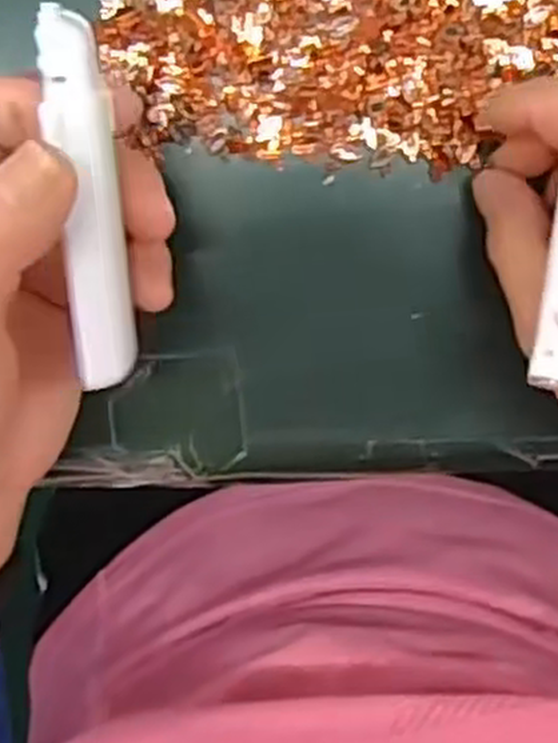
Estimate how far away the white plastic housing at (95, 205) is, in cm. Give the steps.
Edge pixels: (63, 8), (105, 390)
Actual size ≈ 9.6 cm
Size in pixels = √((105 − 63)² + (390 − 8)²) = 384 px
Focal length ≈ 970 px
Distance = focal length × actual size ÷ size in pixels = 970 × 9.6 ÷ 384 = 24.2 cm
